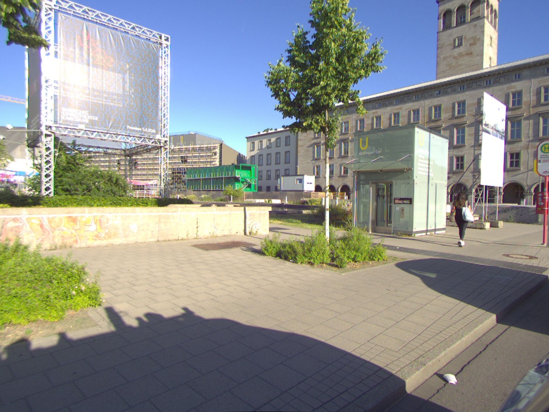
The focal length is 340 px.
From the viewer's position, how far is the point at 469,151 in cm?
5282

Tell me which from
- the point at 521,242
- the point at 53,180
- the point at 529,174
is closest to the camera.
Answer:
the point at 521,242

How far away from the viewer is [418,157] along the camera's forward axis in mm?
13471

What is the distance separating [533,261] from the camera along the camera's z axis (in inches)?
324

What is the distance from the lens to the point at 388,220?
52.3 ft

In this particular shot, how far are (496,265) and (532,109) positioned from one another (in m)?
51.7

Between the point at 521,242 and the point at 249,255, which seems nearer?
the point at 249,255

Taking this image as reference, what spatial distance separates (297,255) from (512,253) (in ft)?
20.7

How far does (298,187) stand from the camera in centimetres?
6378

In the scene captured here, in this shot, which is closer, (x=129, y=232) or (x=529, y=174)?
(x=129, y=232)

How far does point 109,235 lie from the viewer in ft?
28.0

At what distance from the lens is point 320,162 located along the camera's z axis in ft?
242

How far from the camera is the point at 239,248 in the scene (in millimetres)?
8653

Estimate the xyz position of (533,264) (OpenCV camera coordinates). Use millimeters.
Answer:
(5875, 1268, 7912)

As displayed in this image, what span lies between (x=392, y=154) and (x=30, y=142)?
17038 millimetres

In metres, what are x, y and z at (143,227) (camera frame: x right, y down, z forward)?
(-3.53, 0.55, 9.09)

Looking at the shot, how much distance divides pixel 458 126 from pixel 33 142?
56140 mm

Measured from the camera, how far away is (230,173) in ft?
253

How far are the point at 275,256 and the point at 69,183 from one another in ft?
37.6

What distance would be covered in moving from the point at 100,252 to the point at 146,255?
1.03m

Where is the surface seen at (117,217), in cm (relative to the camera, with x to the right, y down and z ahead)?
(-401, 27, 861)

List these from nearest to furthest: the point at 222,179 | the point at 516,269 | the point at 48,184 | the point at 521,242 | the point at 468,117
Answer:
the point at 516,269 < the point at 521,242 < the point at 48,184 < the point at 468,117 < the point at 222,179

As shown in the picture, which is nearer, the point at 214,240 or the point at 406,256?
the point at 406,256
